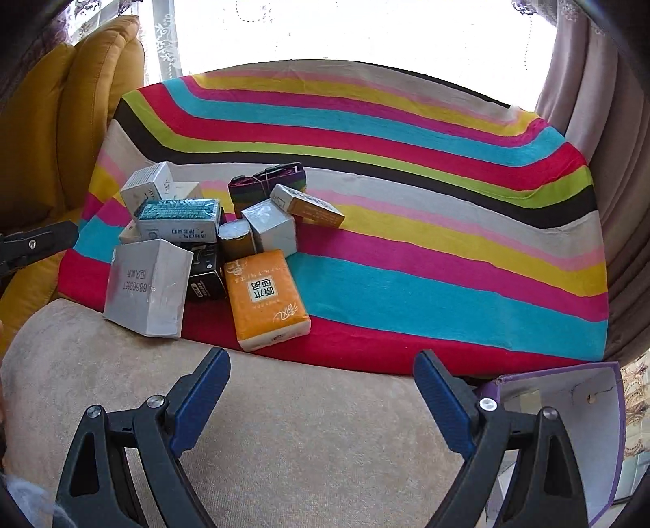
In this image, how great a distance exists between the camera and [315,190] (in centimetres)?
30.8

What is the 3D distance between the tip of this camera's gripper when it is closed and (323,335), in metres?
0.062

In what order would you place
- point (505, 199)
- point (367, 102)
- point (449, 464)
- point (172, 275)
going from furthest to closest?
point (367, 102) → point (505, 199) → point (172, 275) → point (449, 464)

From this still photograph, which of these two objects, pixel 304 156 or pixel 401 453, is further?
pixel 304 156

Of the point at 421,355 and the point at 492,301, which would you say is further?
the point at 492,301

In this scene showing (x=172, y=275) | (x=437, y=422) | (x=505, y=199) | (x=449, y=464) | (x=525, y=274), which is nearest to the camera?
(x=437, y=422)

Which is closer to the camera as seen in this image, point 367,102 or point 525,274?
point 525,274

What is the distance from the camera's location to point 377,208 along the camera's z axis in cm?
29.0

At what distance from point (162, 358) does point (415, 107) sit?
0.608 metres

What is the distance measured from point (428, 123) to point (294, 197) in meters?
0.425

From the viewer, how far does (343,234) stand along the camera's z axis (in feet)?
0.851

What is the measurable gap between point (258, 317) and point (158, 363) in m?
0.077

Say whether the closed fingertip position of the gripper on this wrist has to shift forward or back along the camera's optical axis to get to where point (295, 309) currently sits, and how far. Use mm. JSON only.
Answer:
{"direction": "forward", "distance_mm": 46}

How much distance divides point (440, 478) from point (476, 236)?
0.278 meters

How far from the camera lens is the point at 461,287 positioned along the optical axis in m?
0.223

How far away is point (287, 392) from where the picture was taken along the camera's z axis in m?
0.143

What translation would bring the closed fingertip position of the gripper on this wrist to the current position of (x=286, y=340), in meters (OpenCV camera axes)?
(-0.027, 0.009, 0.055)

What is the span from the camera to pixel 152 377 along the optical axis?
11.9 centimetres

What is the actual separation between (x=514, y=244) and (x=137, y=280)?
42.0cm

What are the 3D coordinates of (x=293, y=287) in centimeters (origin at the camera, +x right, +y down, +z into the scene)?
(-2.0, 0.5, 18.7)

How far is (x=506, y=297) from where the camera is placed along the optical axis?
217 mm

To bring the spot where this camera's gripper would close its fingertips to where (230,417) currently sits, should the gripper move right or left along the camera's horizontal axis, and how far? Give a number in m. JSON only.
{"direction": "left", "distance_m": 0.051}

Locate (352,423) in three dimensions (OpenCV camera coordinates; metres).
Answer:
(0.018, 0.078, 0.121)

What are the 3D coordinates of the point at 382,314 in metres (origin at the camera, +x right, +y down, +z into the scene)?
(0.052, 0.028, 0.204)

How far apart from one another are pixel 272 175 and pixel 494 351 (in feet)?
0.878

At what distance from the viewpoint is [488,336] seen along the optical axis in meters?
0.189

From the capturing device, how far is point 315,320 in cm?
20.0
